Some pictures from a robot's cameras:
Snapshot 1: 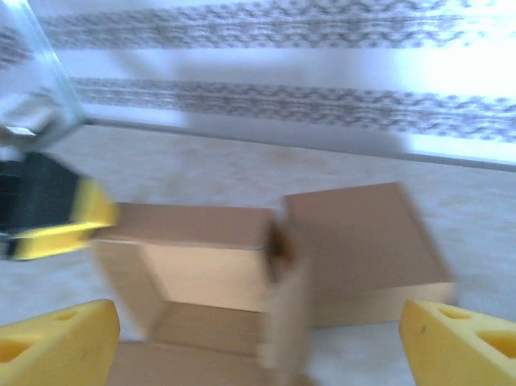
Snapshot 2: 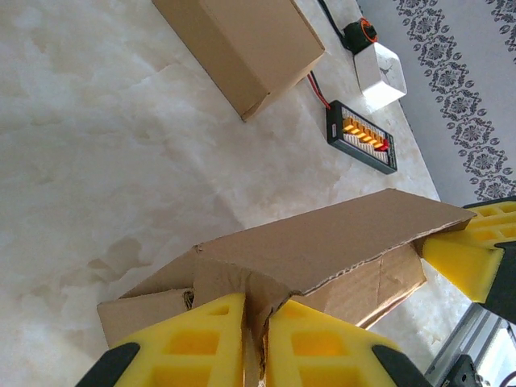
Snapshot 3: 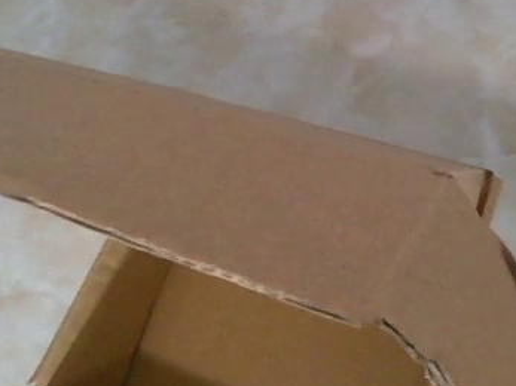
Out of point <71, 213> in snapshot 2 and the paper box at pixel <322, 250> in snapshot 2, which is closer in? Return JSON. {"answer": "paper box at pixel <322, 250> in snapshot 2"}
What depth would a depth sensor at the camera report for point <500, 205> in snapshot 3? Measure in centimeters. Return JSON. {"answer_cm": 28.4}
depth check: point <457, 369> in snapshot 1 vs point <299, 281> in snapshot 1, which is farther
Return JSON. {"answer": "point <299, 281> in snapshot 1"}
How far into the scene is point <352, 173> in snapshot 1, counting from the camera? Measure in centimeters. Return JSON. {"answer_cm": 51.5}
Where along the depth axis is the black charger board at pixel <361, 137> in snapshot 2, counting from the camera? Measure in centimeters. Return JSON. {"answer_cm": 46.3}
